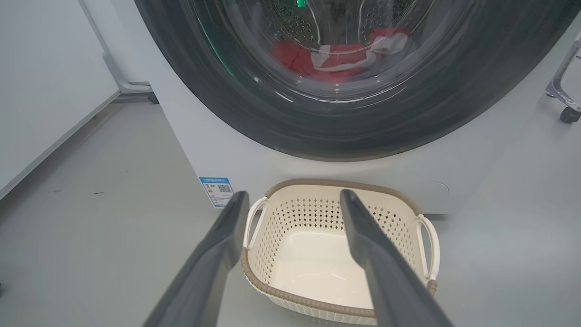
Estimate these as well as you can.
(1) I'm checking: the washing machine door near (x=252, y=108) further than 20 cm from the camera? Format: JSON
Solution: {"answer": true}
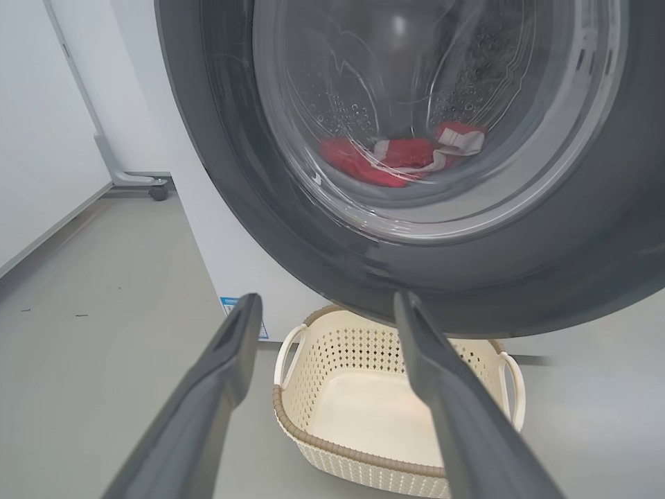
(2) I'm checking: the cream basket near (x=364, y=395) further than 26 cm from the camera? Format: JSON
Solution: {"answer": true}
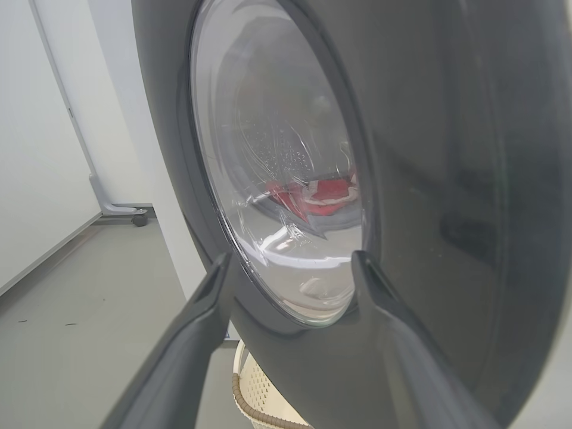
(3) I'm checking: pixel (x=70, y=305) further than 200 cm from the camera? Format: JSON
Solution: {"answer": false}
